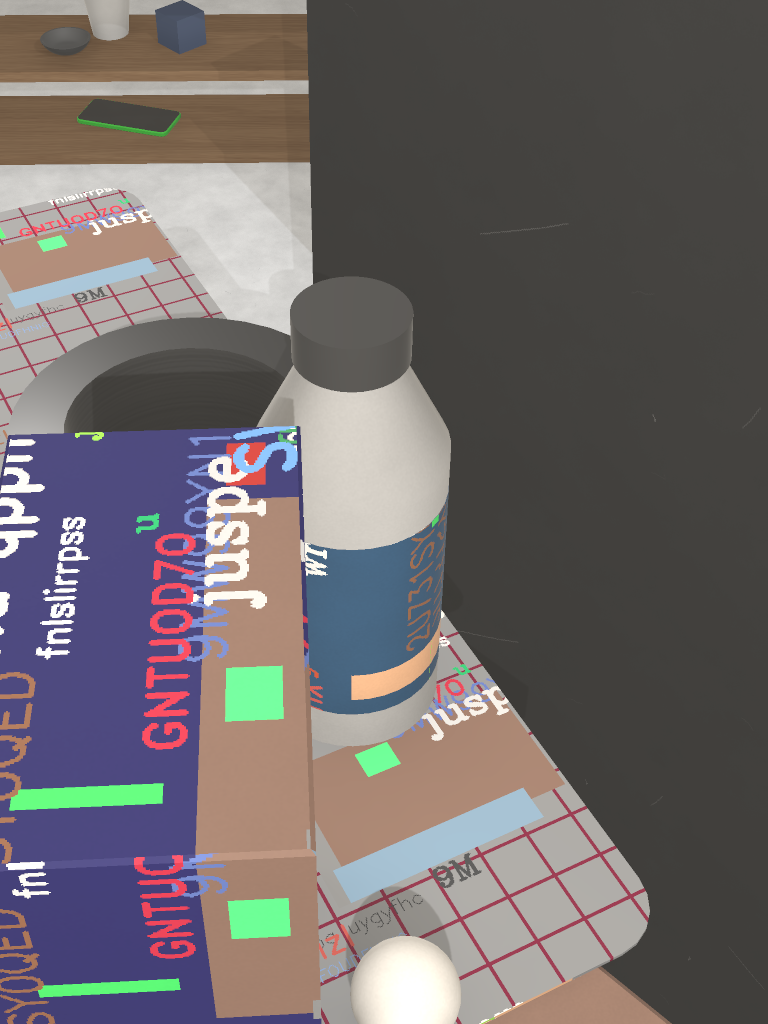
Which object has the greater depth, the spot at (644, 1023) or the spot at (555, 507)? Answer: The spot at (555, 507).
Report the depth value at the bottle @ (366, 508). Answer: Roughly 36.1cm.
Is the spot at (435, 929) at a shallower depth than the spot at (610, 63)? (Y/N) Answer: Y.
Distance from camera: which is greater, the spot at (9, 983) or the spot at (416, 447)? Answer: The spot at (416, 447).
